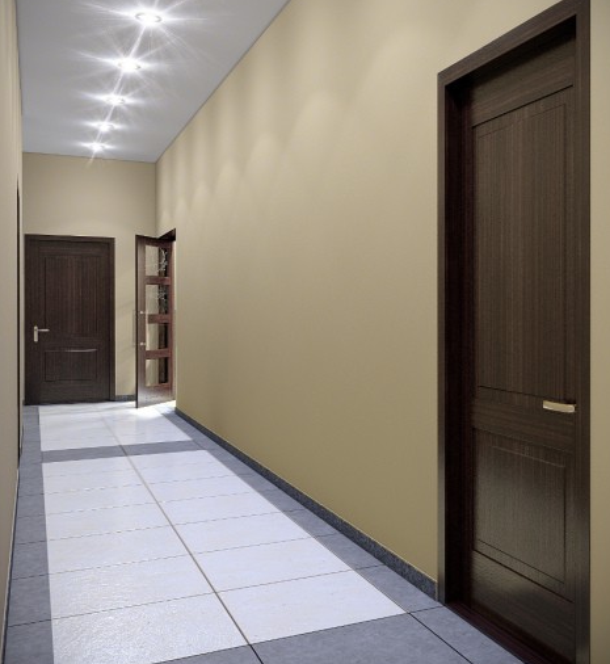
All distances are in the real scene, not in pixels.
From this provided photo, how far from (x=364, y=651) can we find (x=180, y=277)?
589cm

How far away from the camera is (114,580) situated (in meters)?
3.20

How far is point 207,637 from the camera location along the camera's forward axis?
2.66 m

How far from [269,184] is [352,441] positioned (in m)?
2.08

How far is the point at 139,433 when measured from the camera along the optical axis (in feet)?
22.9

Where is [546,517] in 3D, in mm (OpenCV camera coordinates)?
(845, 649, 2492)

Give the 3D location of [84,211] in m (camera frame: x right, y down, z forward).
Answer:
(-2.94, -1.60, 9.30)

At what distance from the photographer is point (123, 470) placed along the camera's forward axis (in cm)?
538

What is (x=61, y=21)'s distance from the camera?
497cm

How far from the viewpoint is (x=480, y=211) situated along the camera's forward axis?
2.85m

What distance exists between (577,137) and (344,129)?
5.72ft

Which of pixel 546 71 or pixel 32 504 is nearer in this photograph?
pixel 546 71

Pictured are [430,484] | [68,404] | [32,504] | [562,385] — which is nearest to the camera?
[562,385]

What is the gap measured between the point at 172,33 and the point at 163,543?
3637 millimetres

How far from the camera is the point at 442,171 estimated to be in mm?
2916

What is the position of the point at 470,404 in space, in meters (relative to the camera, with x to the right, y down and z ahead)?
(0.68, 0.30, 2.93)

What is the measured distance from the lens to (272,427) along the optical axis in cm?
498

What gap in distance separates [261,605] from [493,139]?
210 centimetres

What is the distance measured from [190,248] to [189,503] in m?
3.54

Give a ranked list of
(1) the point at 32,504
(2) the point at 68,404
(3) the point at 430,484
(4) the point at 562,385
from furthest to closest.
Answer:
1. (2) the point at 68,404
2. (1) the point at 32,504
3. (3) the point at 430,484
4. (4) the point at 562,385

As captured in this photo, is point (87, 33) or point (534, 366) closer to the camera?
point (534, 366)

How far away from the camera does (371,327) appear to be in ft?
11.6

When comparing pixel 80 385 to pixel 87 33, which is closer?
pixel 87 33
